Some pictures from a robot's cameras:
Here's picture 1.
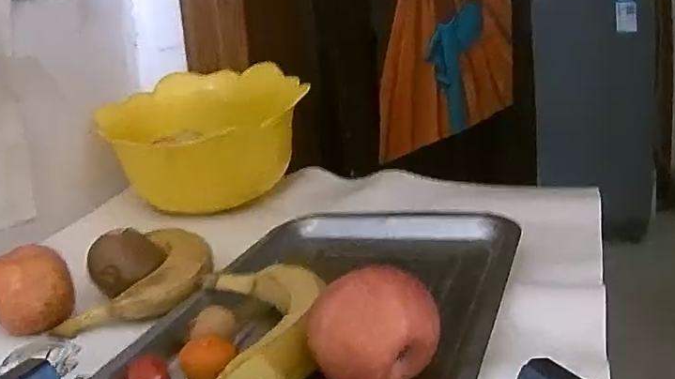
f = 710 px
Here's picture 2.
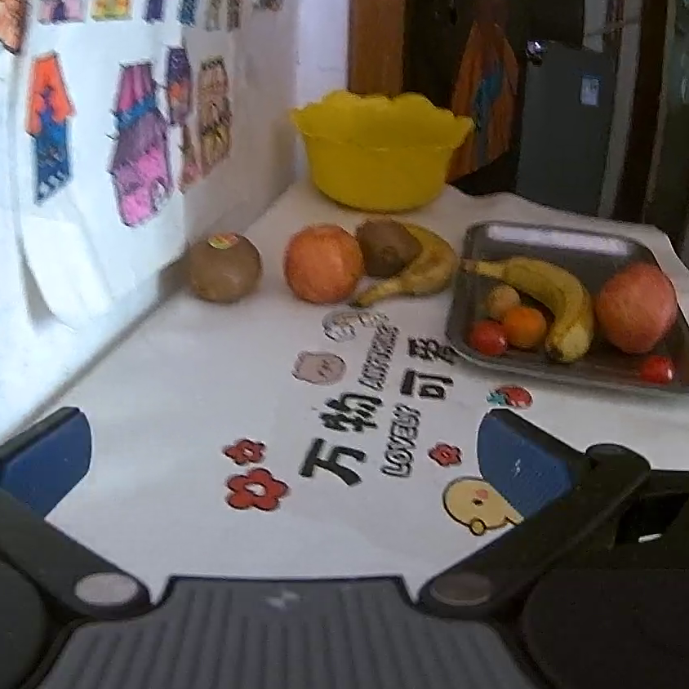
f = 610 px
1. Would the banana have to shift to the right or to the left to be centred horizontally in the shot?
left
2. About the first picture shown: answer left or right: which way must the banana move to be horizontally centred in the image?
right
